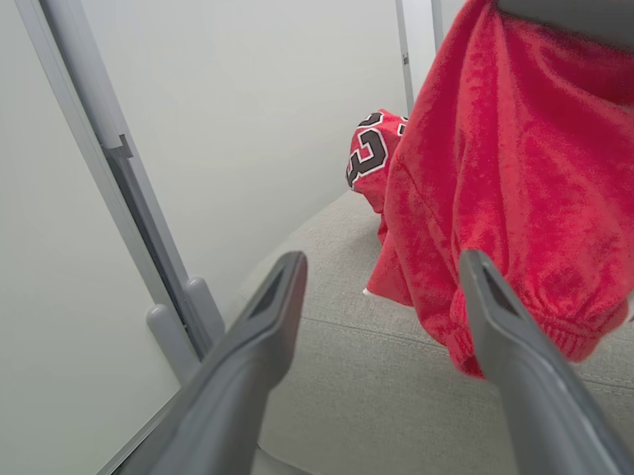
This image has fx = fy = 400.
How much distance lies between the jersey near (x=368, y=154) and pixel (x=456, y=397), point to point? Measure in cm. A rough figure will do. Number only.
23
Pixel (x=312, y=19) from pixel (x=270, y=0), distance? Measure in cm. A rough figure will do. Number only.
15
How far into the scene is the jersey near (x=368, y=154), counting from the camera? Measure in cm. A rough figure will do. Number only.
38
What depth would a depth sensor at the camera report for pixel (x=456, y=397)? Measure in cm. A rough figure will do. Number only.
31
